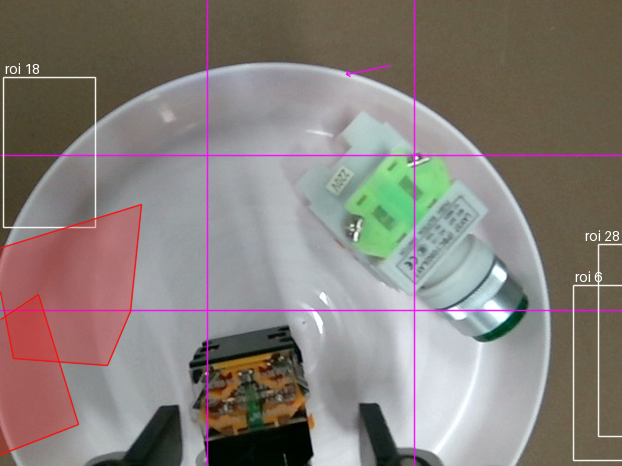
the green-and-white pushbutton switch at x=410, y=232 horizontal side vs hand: Right
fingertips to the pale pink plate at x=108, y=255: Left by 5.4 cm, up by 6.5 cm, back by 0.9 cm
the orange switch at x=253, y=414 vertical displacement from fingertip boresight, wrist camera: Up by 1.9 cm
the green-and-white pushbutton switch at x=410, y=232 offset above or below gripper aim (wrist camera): Up by 7.4 cm
